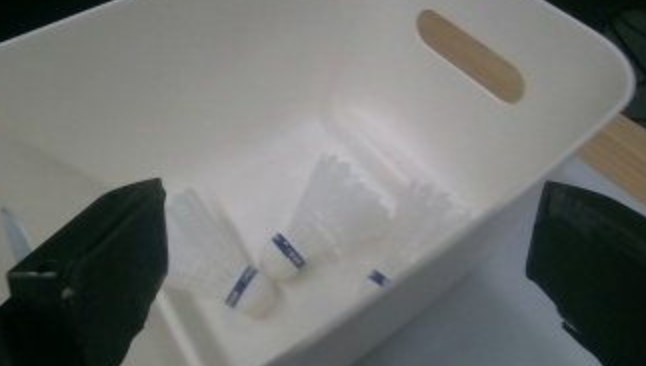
Looking through the camera, the point at (x=261, y=177) is about 324 mm away.
In camera coordinates, the point at (x=457, y=123) has a depth of 287 mm.
The distance from the point at (x=211, y=187) to the point at (x=557, y=275) is 263 mm.
In this image, the depth of the point at (x=557, y=275) is roughly 85 mm.
The point at (x=351, y=247) lies at a distance from the point at (x=457, y=123) of about 107 mm.
